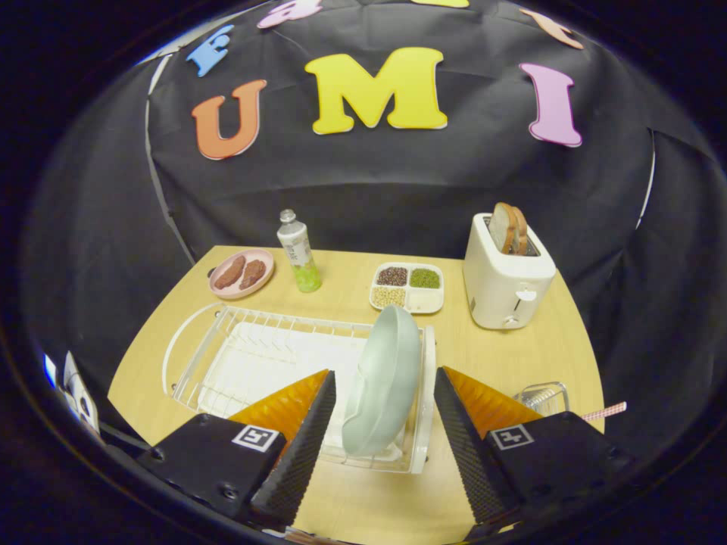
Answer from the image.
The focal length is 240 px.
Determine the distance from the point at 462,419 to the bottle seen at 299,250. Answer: Approximately 478 millimeters.
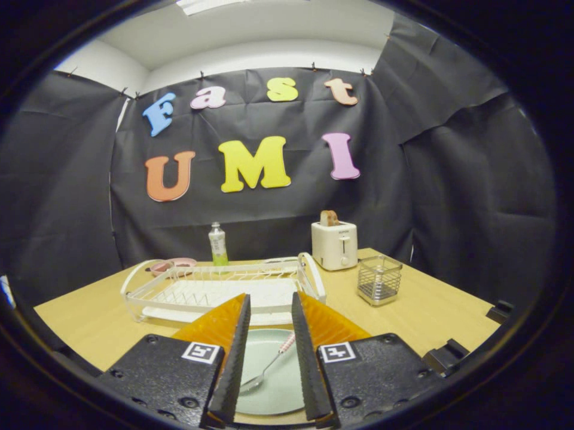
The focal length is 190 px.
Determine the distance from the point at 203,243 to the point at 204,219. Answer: Approximately 137 millimeters.
